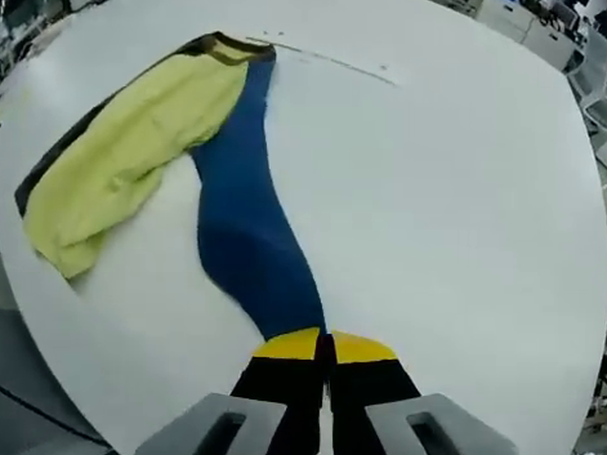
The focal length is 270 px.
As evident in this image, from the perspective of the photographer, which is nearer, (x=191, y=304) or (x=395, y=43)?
(x=191, y=304)

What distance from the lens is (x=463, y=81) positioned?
1.174 feet

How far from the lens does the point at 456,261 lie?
0.749 ft

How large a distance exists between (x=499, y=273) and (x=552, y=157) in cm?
26.6

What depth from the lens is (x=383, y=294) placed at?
218 mm

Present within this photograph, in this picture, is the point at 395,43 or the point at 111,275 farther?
the point at 395,43

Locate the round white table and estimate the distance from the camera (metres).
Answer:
(460, 184), 0.266 metres

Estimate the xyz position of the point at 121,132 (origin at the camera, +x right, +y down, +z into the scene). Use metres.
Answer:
(-0.249, -0.123, 0.294)

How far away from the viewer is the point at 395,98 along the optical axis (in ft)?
1.071

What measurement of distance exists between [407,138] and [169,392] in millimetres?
360

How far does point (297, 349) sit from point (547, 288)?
0.295 meters

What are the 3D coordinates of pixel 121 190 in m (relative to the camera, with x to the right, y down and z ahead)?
(-0.191, -0.036, 0.238)

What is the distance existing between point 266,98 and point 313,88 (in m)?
0.066

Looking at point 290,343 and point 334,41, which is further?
point 334,41

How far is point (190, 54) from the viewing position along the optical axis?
1.208ft

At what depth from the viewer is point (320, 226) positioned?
0.808 feet

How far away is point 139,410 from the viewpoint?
6.68 inches

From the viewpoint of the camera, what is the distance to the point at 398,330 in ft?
0.670
